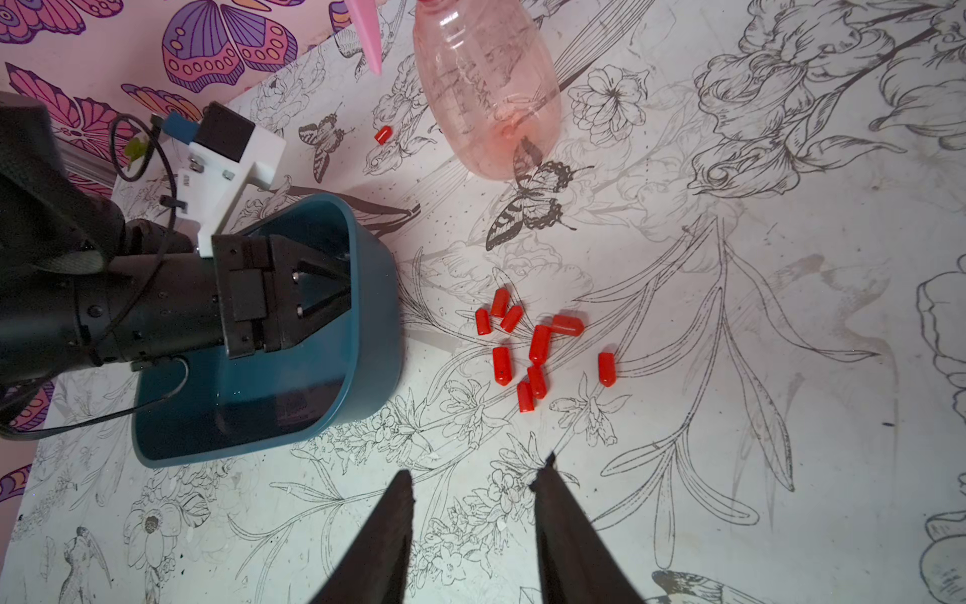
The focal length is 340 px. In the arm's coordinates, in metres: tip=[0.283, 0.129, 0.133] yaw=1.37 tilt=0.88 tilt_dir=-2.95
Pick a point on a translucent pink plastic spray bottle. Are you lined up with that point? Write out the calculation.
Translucent pink plastic spray bottle: at (484, 66)
Going straight down, the gripper lands at: (563, 454)
Error right in the picture ~ -0.011 m
Error up in the picture ~ 0.192 m
Picture right, in the arm's axes = (cos(yaw), sin(yaw)) = (cos(1.37), sin(1.37)) = (0.199, 0.980)
Picture up, in the arm's axes = (-sin(yaw), cos(yaw)) = (-0.980, 0.199)
Move = error right * picture right + error up * picture up = -0.011 * (0.199, 0.980) + 0.192 * (-0.980, 0.199) = (-0.190, 0.027) m
New position = tip + move = (0.283, 0.129) + (-0.190, 0.027) = (0.093, 0.156) m
Distance to move = sqrt((-0.190)**2 + 0.027**2) = 0.192 m
Lined up (within 0.02 m)? 0.192 >= 0.02, so no
